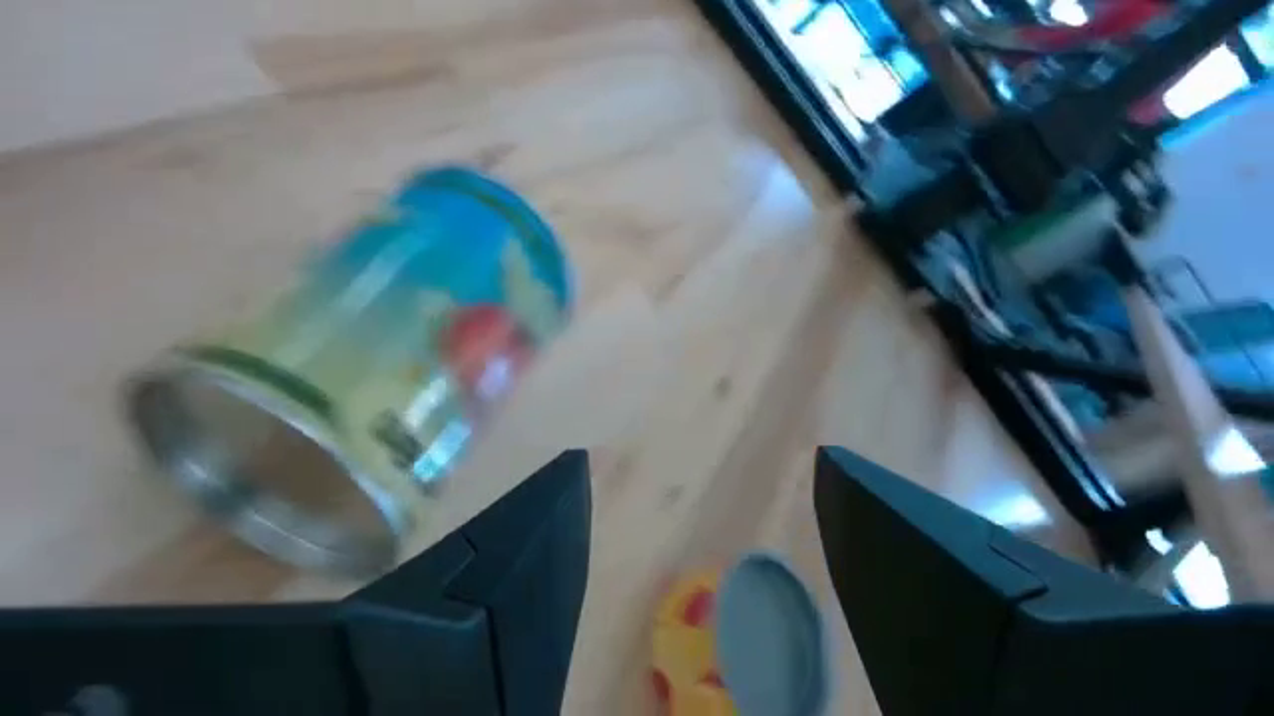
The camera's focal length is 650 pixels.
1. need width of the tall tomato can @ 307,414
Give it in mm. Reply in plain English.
The tall tomato can @ 307,414 is roughly 58mm across.
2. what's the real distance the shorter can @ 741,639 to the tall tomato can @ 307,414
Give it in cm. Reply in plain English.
The actual distance between the shorter can @ 741,639 and the tall tomato can @ 307,414 is close to 16.7cm.
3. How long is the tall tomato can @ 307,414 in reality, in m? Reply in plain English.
The real-world length of the tall tomato can @ 307,414 comes to approximately 0.115m.
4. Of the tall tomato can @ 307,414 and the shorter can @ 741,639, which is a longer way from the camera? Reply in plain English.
In this photo, of the tall tomato can @ 307,414 and the shorter can @ 741,639, the more distant one is the shorter can.
